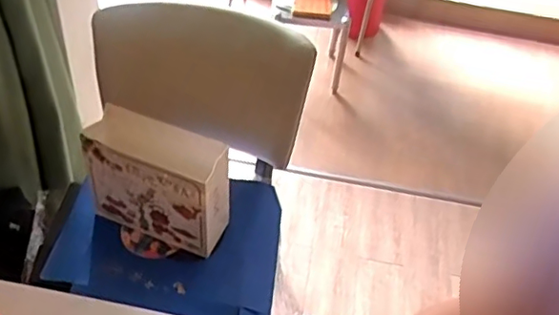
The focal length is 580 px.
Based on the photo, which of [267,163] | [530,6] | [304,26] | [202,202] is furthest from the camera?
[530,6]

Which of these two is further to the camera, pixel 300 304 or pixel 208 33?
pixel 300 304

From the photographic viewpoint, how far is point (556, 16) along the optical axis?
2425mm

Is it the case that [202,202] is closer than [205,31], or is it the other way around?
[202,202]

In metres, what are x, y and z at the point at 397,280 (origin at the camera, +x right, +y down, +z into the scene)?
(0.347, 0.361, 1.695)

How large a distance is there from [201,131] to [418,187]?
114.6cm

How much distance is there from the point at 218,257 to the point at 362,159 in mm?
1100

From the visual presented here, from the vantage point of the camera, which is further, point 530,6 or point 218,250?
point 530,6

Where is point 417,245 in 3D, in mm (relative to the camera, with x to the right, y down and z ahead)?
(414, 265, 1728)

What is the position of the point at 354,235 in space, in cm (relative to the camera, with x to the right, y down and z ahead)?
(23.2, 24.1, 178.1)

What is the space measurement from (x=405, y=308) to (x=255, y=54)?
0.943m

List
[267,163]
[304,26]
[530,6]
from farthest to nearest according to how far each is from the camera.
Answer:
1. [530,6]
2. [304,26]
3. [267,163]

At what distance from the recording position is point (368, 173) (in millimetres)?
2158

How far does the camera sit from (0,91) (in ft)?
4.682

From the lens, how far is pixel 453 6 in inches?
98.56

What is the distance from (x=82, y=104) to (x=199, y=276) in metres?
0.697

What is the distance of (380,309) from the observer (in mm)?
1648

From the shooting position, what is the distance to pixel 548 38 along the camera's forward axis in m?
2.408

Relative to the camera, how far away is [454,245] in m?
1.724

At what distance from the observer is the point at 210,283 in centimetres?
110.0

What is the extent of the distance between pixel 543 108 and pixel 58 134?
1.639m

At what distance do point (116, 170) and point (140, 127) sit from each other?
0.313 feet

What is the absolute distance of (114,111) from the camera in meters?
1.093
